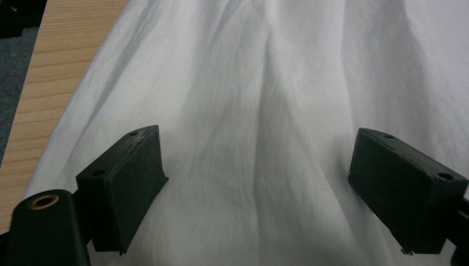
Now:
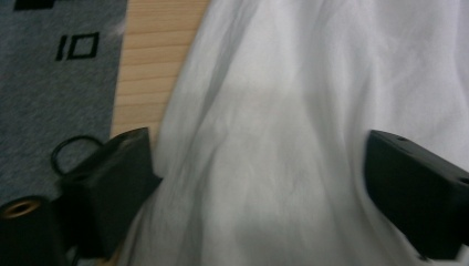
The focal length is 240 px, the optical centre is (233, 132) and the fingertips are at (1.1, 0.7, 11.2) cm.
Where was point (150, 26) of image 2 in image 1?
[60, 44]
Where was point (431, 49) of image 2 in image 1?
[316, 53]
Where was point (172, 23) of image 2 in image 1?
[82, 41]
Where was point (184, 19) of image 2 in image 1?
[95, 36]
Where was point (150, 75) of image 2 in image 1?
[54, 92]
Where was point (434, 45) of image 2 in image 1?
[317, 50]
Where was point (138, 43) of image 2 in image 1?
[46, 61]
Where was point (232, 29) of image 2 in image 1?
[131, 42]
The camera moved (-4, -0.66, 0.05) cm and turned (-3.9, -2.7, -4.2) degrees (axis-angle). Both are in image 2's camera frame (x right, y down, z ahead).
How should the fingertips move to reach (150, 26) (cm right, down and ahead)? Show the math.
Same point in image 1: (60, 44)
Lens distortion: small
Without the rotation = (60, 44) rotated by (3.9, 2.7, 4.2) degrees = (79, 16)
Disparity in x = 79 - 150 = -71 px
Pixels from centre = 79 - 233 = -154 px
Depth = (focal length * move right - pixels from centre * move ahead) / disparity = (240 * (-4) - (-154) * 0.05) / (-71) = (-960 - (-7.7)) / (-71) = -952.3 / (-71) = 13.4 cm
Right of the camera = (x - centre x) * depth / focal length = (150 - 233) * 13.4 / 240 = -4.6 cm
Down from the camera = (y - centre y) * depth / focal length = (26 - 132) * 13.4 / 240 = -5.9 cm
From the fingertips = (right, down, depth) - fingertips = (-4.6, -5.9, 13.4) - (1.1, 0.7, 11.2) = (-5.7, -6.6, 2.2) cm
Is that point where the fingertips would close? no
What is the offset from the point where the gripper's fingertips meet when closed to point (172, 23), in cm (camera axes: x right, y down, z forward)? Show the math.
Same point in image 1: (82, 41)
Lens distortion: small
Without the rotation = (82, 41) rotated by (3.9, 2.7, 4.2) degrees = (101, 14)
Disparity in x = 101 - 172 = -71 px
Pixels from centre = 101 - 233 = -132 px
Depth = (focal length * move right - pixels from centre * move ahead) / disparity = (240 * (-4) - (-132) * 0.05) / (-71) = (-960 - (-6.6)) / (-71) = -953.4 / (-71) = 13.4 cm
Right of the camera = (x - centre x) * depth / focal length = (172 - 233) * 13.4 / 240 = -3.4 cm
Down from the camera = (y - centre y) * depth / focal length = (23 - 132) * 13.4 / 240 = -6.1 cm
From the fingertips = (right, down, depth) - fingertips = (-3.4, -6.1, 13.4) - (1.1, 0.7, 11.2) = (-4.5, -6.8, 2.2) cm
Is that point where the fingertips would close? no
